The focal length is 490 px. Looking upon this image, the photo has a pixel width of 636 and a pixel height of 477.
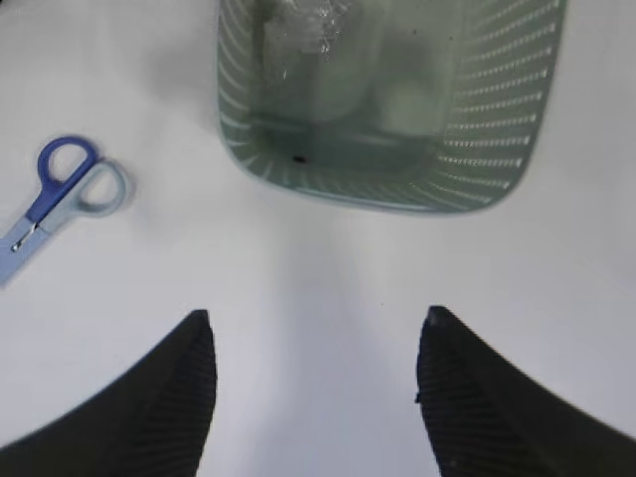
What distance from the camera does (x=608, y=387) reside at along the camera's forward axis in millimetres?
343

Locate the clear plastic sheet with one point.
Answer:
[309, 30]

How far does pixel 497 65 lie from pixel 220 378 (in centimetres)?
24.8

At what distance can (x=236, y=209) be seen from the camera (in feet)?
0.992

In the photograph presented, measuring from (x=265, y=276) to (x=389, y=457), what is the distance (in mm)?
147

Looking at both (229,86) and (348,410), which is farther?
(348,410)

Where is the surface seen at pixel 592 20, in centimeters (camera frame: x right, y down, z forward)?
(18.1, -13.2, 32.6)

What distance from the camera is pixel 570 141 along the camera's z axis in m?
0.329

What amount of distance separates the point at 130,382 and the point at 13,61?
270 mm

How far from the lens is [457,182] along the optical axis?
26.9 centimetres

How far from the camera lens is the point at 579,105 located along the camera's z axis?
32.8 cm

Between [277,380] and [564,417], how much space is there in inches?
10.18

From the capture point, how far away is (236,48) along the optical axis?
0.812 feet

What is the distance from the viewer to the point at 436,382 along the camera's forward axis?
0.345 ft

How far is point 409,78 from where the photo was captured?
12.10 inches

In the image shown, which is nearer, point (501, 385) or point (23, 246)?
point (501, 385)

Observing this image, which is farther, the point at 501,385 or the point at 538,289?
the point at 538,289

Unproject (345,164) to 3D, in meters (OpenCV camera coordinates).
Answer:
(0.016, -0.035, 0.307)
